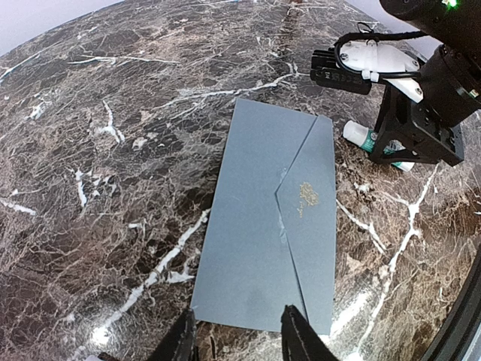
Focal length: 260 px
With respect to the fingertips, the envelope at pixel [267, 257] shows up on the right side of the frame.
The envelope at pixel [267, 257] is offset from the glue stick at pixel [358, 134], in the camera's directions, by 10.5 centimeters left, 10.8 centimeters down and 5.5 centimeters back.
